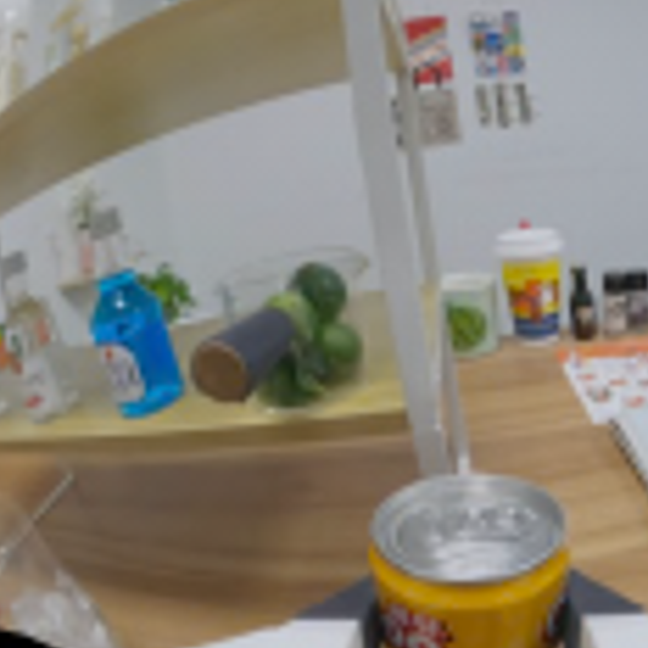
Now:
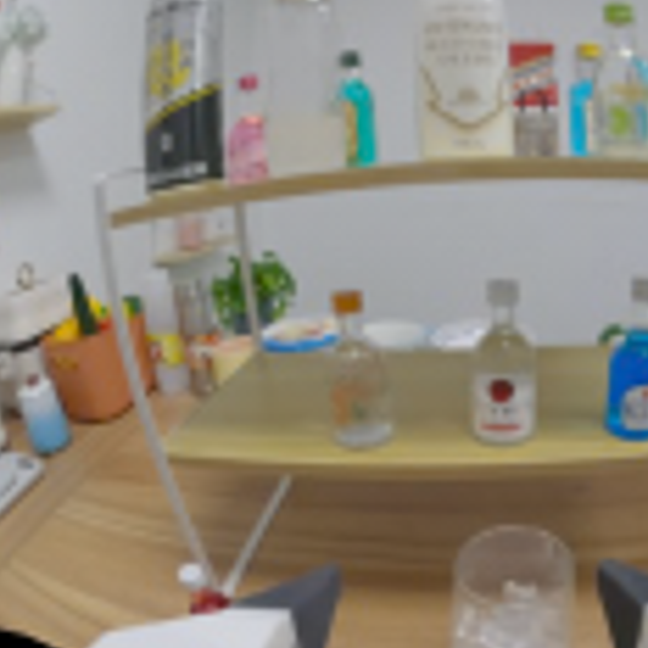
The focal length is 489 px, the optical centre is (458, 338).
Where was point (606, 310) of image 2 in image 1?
hidden
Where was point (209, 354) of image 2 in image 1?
hidden
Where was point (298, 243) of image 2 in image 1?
[211, 253]
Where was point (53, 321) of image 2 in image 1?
out of view
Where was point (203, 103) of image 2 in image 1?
out of view
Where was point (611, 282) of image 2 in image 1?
hidden
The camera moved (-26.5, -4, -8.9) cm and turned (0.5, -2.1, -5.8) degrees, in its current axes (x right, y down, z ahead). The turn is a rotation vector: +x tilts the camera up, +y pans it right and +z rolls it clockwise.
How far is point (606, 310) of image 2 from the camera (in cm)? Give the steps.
Same point in image 1: hidden, so can't triangulate
Depth ≈ 211.9 cm
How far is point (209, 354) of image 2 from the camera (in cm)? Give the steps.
Same point in image 1: hidden, so can't triangulate
Depth ≈ 71.4 cm
